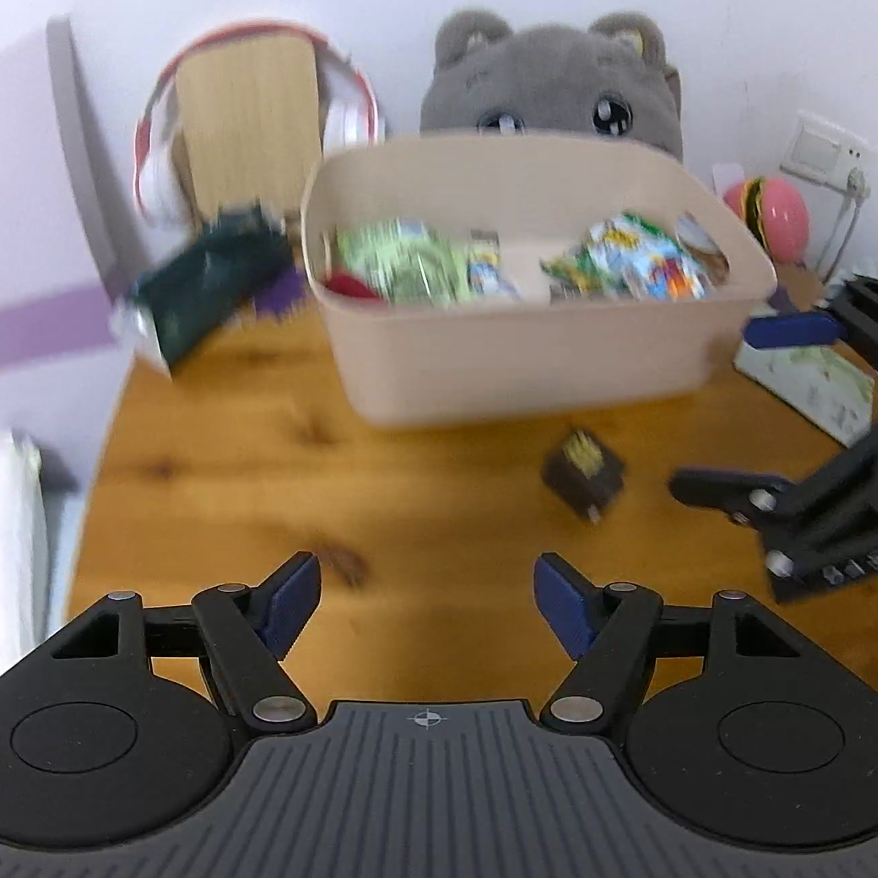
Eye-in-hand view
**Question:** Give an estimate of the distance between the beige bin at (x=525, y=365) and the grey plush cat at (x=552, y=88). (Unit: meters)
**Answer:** roughly 0.277 m

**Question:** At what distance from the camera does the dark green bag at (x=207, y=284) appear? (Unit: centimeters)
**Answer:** The depth is 36.7 cm.

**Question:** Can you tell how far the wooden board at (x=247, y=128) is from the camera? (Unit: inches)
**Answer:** Looks like 14.9 in.

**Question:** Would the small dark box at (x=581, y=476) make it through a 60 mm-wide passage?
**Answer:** yes

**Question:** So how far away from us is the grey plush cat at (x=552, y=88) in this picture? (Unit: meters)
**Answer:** 0.344 m or so.

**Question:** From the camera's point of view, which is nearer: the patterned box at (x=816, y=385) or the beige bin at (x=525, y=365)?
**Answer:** Should be the beige bin.

